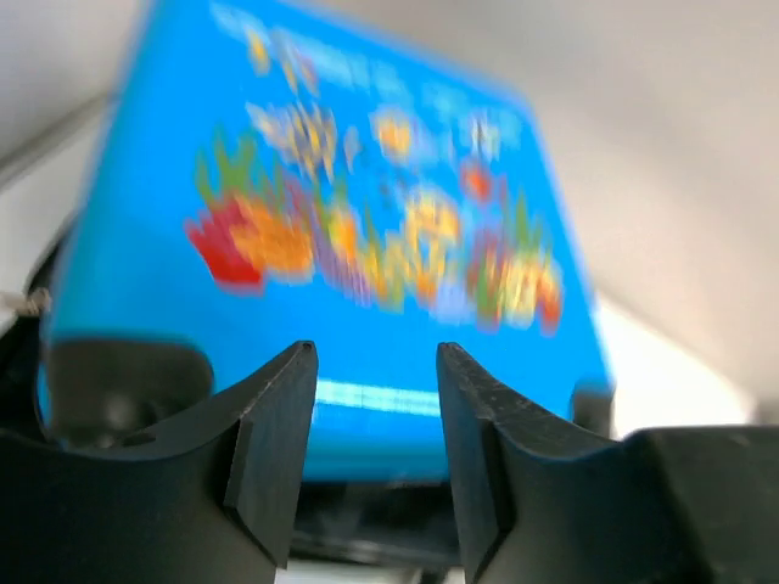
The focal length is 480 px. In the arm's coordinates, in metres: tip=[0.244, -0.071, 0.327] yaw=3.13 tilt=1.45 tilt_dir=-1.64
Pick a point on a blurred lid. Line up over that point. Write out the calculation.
Blurred lid: pixel (365, 231)
Where the gripper would land: (293, 430)
Error right in the picture ≈ 0.032 m
Error up in the picture ≈ 0.130 m
Picture right, in the arm's axes = (cos(yaw), sin(yaw)) = (cos(3.13), sin(3.13)) = (-1.000, 0.012)
Picture up, in the arm's axes = (-sin(yaw), cos(yaw)) = (-0.012, -1.000)
Move = error right * picture right + error up * picture up = 0.032 * (-1.000, 0.012) + 0.130 * (-0.012, -1.000) = (-0.034, -0.130) m
New position = tip + move = (0.244, -0.071) + (-0.034, -0.130) = (0.210, -0.201) m
Length of the move = sqrt((-0.034)^2 + (-0.130)^2) = 0.134 m
Lined up to begin with (within 0.02 m)? 0.134 >= 0.02, so no
